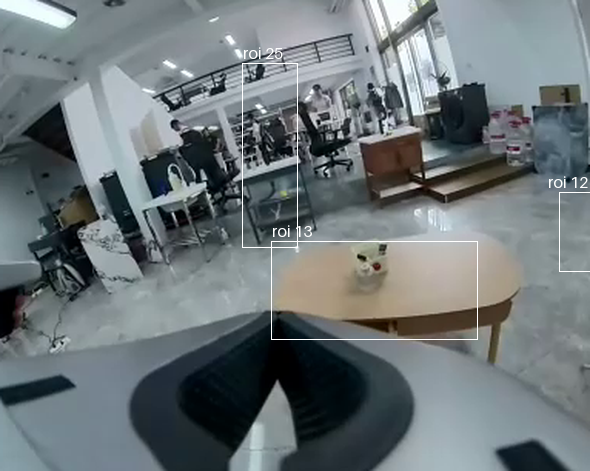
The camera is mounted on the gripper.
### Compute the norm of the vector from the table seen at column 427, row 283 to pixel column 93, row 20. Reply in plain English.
Estimated: 3.41 m.

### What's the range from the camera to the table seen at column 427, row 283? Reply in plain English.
The camera is 0.81 m from the table seen at column 427, row 283.

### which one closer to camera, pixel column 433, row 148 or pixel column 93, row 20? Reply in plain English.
The closer one is pixel column 93, row 20.

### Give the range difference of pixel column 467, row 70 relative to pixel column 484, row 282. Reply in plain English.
Around 2.14 m deeper.

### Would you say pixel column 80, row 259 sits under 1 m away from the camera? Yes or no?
No.

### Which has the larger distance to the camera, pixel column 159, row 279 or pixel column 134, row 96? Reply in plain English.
Pixel column 134, row 96 is more distant.

